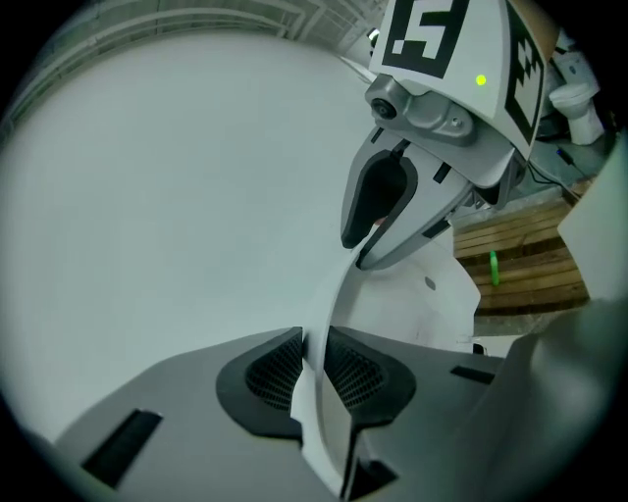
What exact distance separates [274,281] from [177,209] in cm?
20.3

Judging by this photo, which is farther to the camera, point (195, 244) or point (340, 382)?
point (195, 244)

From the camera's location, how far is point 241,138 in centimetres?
26.0

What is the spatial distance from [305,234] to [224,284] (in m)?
0.168

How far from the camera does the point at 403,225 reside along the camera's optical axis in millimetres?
84

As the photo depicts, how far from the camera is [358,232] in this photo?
0.133 m

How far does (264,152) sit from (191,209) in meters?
0.191

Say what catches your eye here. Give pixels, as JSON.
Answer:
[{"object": "toilet lid", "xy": [417, 298]}]

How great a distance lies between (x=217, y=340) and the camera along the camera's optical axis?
7.17 inches

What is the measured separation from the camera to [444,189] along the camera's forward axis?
6.0cm

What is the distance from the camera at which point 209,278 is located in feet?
0.643

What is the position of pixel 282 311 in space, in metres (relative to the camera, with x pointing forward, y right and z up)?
(0.237, -0.052, -0.100)

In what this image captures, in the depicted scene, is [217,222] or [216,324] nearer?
[216,324]

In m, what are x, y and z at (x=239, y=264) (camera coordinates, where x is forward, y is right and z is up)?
(0.222, -0.116, -0.020)

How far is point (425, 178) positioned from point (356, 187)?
0.193 feet

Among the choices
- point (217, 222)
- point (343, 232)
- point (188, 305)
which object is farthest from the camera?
point (217, 222)

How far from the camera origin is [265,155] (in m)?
0.279

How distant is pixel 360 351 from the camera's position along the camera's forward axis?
65 millimetres
